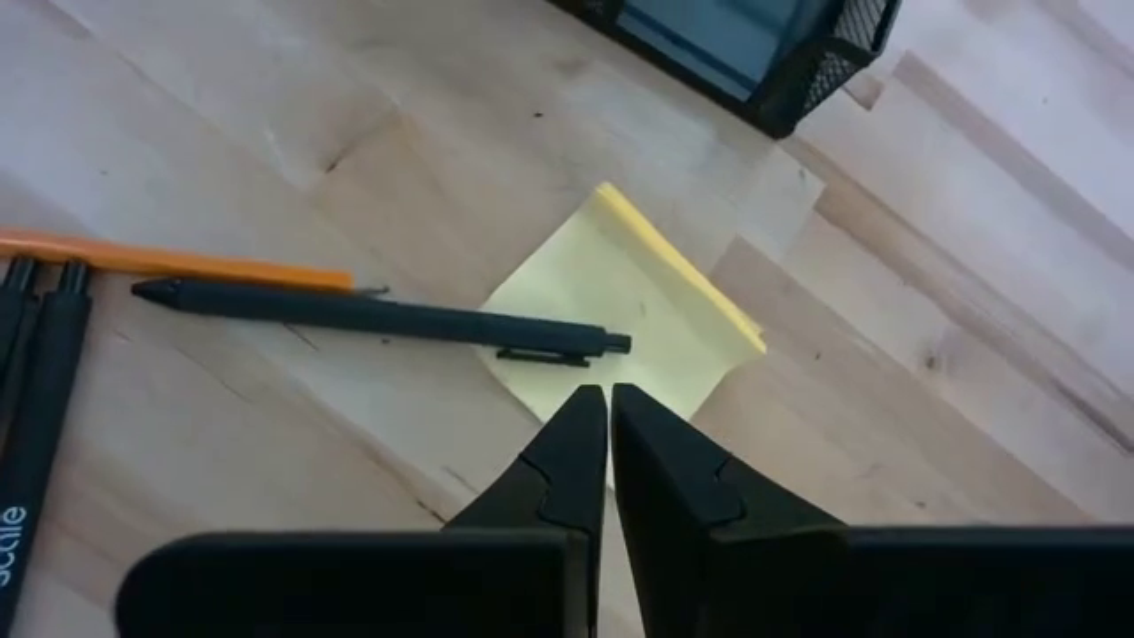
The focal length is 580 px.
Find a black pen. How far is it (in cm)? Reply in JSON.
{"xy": [534, 339], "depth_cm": 18.2}
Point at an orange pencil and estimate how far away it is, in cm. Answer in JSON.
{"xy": [108, 256], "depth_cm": 15.9}
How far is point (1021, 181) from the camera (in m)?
0.263
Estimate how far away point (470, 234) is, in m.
0.191
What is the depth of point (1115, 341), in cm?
25.7
